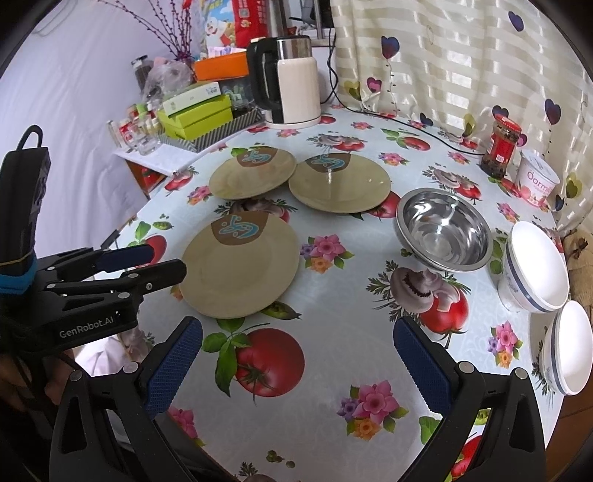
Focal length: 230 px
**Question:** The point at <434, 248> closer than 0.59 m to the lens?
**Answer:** yes

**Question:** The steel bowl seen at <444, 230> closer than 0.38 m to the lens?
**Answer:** yes

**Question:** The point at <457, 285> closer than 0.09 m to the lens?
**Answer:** no

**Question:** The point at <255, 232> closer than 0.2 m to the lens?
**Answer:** no

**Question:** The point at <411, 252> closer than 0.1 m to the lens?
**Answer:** no

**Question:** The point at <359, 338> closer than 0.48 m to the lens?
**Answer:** yes

